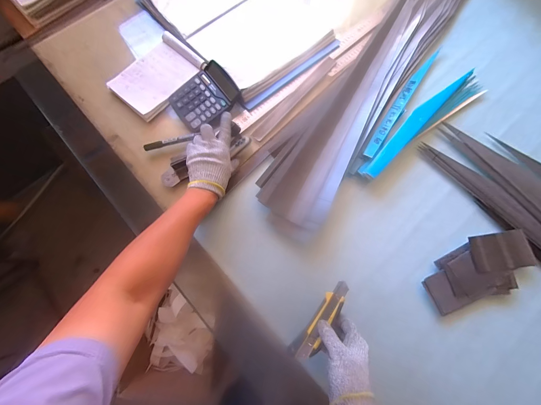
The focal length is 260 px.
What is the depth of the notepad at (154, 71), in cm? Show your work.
Opposite edges: (184, 44), (128, 106)
Actual size parallel to the image plane ≈ 19.8 cm
Size in pixels = √((184 − 128)² + (106 − 44)²) = 84 px
Depth = focal length × actual size ÷ size in pixels = 260 × 19.8 ÷ 84 = 61.3 cm
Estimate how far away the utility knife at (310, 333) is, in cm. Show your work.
Opposite edges: (347, 285), (296, 358)
Actual size parallel to the image plane ≈ 15.0 cm
Size in pixels = √((347 − 296)² + (358 − 285)²) = 89 px
Depth = focal length × actual size ÷ size in pixels = 260 × 15.0 ÷ 89 = 43.8 cm
